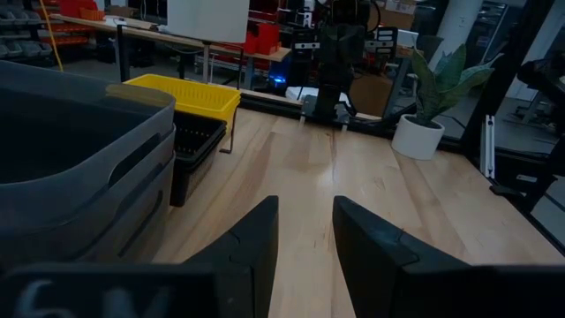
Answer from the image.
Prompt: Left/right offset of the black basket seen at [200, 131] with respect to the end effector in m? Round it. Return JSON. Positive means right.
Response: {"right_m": -0.12}

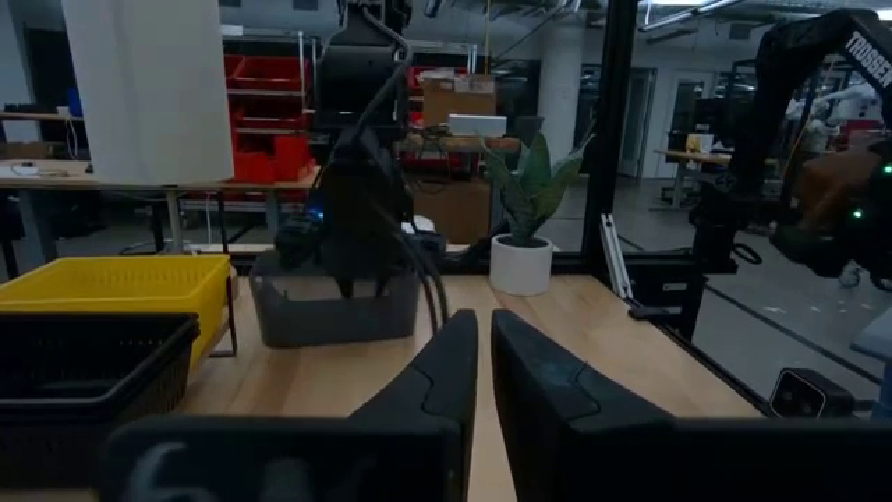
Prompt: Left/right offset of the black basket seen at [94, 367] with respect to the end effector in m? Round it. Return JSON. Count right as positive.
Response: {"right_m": -0.29}

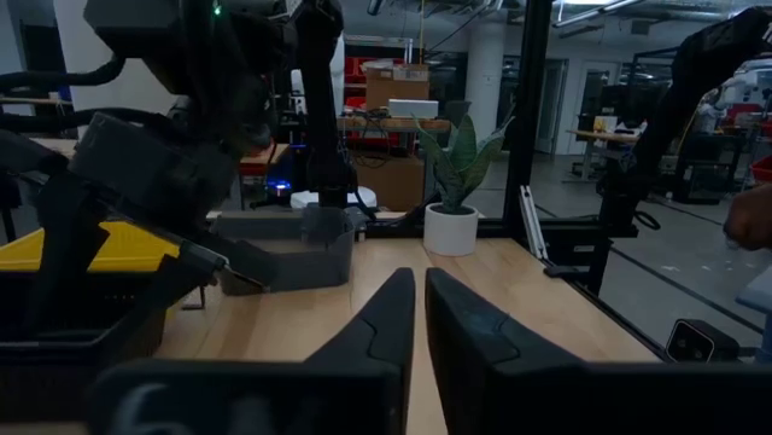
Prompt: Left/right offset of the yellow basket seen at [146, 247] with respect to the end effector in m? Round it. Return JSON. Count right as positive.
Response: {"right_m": -0.29}

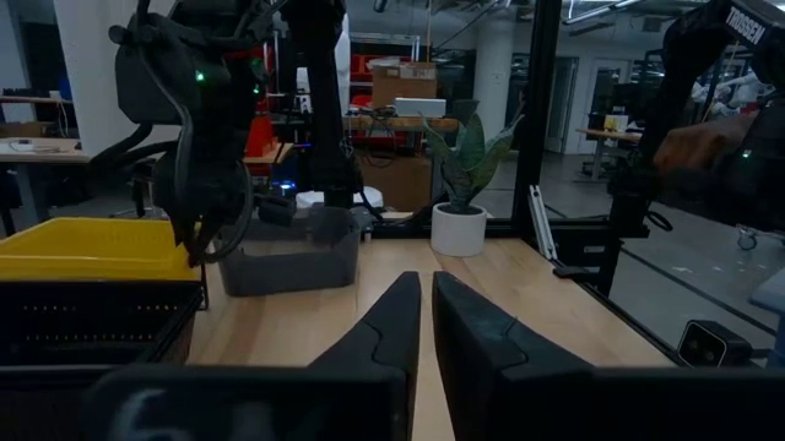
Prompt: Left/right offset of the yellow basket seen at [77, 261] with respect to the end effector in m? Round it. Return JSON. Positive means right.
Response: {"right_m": -0.29}

